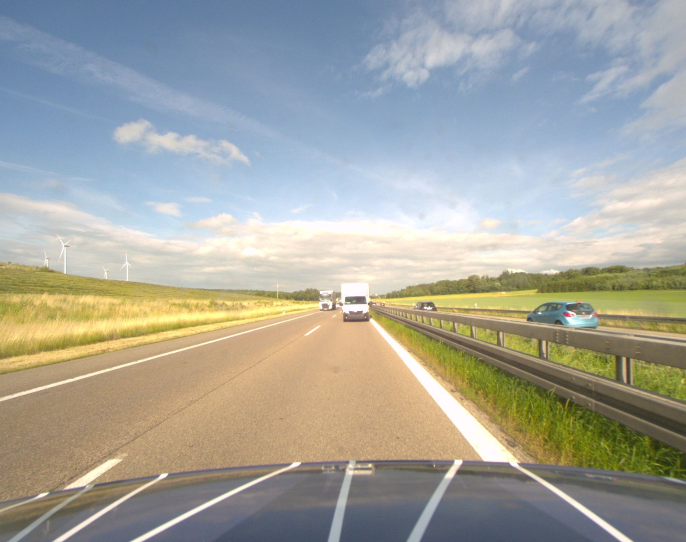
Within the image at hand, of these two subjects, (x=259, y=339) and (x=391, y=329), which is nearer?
(x=259, y=339)

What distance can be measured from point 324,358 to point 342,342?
3307 millimetres

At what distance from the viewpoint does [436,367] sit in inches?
273

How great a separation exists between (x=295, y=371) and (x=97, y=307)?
34.7 m

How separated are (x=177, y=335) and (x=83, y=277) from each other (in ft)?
264

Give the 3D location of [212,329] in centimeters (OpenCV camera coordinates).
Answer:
(-910, 411, 2193)

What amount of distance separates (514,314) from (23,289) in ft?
191

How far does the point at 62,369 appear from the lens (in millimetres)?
9277

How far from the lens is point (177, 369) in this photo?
8.40 m

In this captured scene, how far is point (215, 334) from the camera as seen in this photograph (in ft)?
61.1

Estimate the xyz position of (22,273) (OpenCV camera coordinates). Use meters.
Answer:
(-57.65, 0.79, 58.90)

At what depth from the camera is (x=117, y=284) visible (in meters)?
71.5

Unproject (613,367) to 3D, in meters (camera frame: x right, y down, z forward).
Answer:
(2.52, 0.89, 2.75)

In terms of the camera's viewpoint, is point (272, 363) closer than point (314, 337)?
Yes

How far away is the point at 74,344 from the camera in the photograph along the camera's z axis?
13.9m

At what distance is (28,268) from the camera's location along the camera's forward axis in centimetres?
7419

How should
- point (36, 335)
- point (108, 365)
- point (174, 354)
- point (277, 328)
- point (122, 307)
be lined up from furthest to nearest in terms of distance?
point (122, 307) → point (277, 328) → point (36, 335) → point (174, 354) → point (108, 365)

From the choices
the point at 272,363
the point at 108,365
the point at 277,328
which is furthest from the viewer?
the point at 277,328

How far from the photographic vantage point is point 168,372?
8035 millimetres

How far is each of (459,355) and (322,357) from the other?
4373 millimetres

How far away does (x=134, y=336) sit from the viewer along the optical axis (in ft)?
57.6

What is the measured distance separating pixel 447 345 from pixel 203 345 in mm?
10591
